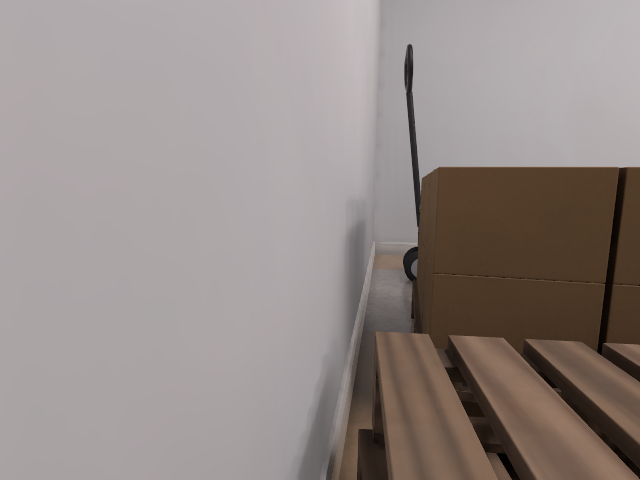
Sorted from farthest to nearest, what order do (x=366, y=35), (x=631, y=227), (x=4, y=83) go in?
(x=366, y=35), (x=631, y=227), (x=4, y=83)

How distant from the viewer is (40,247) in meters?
0.084

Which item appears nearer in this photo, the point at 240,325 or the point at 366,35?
the point at 240,325

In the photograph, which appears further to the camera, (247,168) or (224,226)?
(247,168)

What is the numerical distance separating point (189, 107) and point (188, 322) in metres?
0.084

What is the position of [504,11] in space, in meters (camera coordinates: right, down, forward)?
(1.244, -1.540, 2.542)

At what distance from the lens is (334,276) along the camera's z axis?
60.8 cm

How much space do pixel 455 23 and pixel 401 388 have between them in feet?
9.429

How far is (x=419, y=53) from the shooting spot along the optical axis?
2.666 meters

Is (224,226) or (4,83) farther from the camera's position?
(224,226)

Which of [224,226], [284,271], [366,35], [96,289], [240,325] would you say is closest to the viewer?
[96,289]

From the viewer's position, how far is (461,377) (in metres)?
0.508

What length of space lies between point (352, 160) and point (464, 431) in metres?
0.627

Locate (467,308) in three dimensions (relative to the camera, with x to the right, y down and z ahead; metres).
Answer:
(0.279, 0.129, 0.713)

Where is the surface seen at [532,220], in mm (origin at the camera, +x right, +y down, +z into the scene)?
(377, -35, 668)

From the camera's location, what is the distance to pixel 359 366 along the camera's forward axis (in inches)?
42.20

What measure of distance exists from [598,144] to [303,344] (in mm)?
2984

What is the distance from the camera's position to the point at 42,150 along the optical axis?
84 millimetres

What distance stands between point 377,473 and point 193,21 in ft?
1.710

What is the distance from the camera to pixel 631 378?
0.438 metres

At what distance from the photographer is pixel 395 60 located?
2699mm

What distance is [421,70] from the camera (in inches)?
105.45

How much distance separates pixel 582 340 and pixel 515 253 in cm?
19.5
